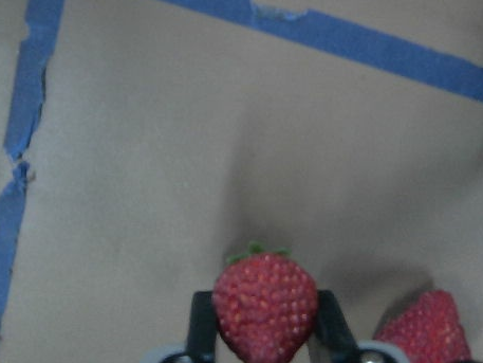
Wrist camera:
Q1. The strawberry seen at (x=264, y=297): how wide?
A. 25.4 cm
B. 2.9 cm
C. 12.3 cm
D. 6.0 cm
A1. B

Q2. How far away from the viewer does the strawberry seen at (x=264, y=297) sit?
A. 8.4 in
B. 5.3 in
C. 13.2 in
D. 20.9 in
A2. B

